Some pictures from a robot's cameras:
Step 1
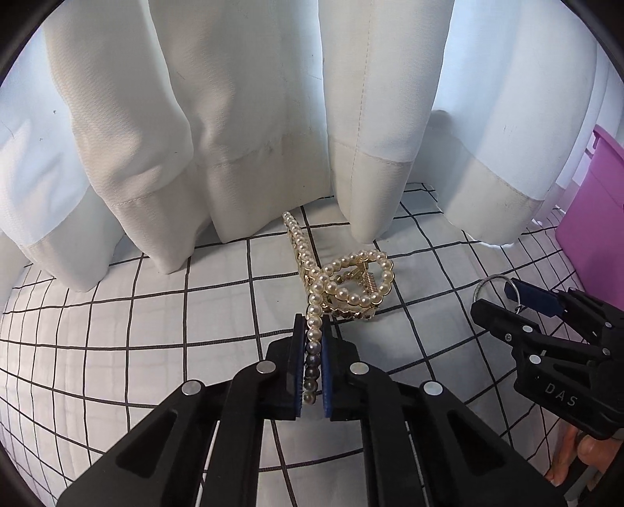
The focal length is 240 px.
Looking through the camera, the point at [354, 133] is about 122 millimeters away.
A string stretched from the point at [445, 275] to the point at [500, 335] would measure 68 millimeters.
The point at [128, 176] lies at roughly 94 millimeters from the camera.
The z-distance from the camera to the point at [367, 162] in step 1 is 130 millimeters.
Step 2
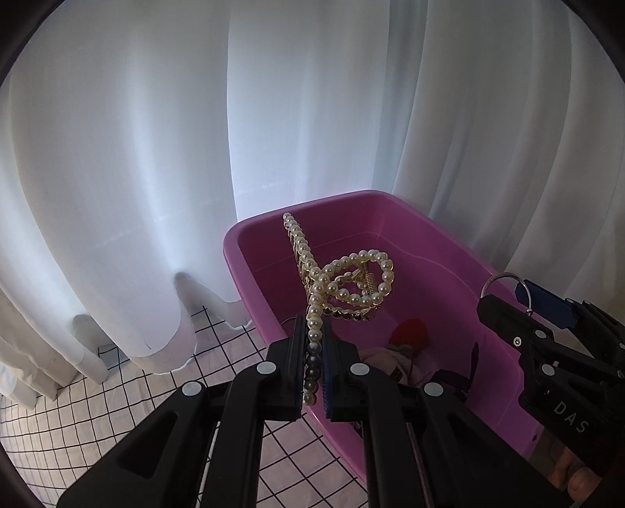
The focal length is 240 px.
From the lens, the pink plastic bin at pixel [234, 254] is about 218 millimeters away.
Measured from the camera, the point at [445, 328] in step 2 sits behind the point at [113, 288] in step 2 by 139 millimeters.
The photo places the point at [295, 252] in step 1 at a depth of 157 millimeters.
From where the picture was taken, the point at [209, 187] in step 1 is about 133 millimeters away.
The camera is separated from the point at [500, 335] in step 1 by 107 millimeters.
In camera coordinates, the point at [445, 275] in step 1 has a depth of 165 millimeters.
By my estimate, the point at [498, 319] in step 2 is 108 millimeters from the camera.
